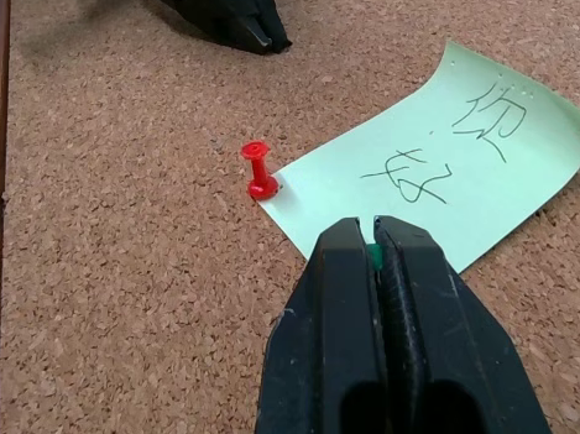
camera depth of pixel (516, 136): 124mm.
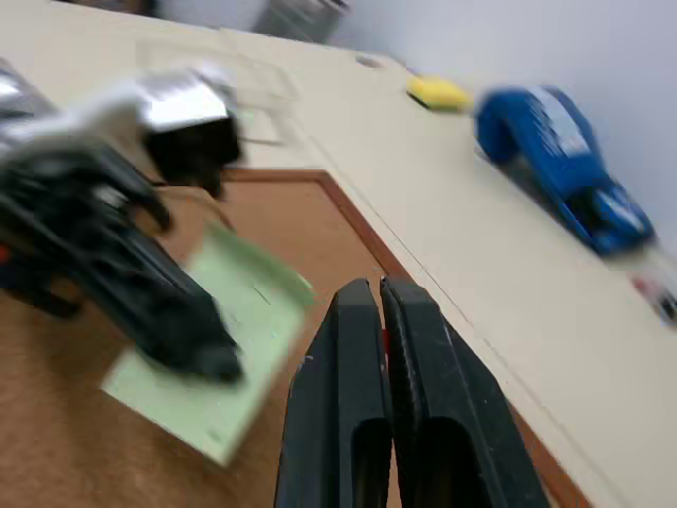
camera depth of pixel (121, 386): 135mm.
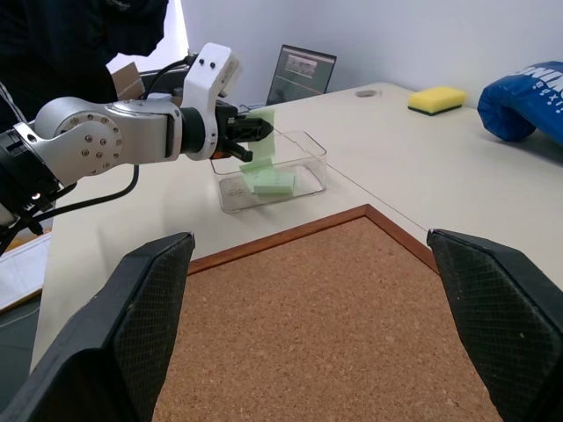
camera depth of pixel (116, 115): 296mm.
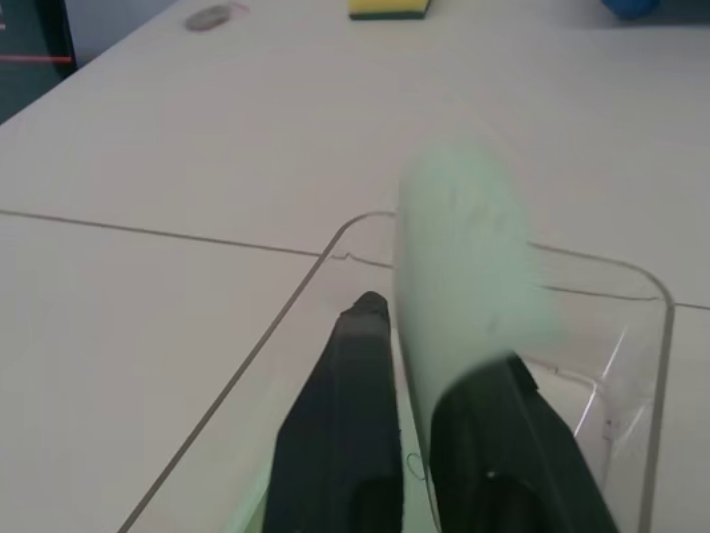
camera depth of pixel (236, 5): 569mm.
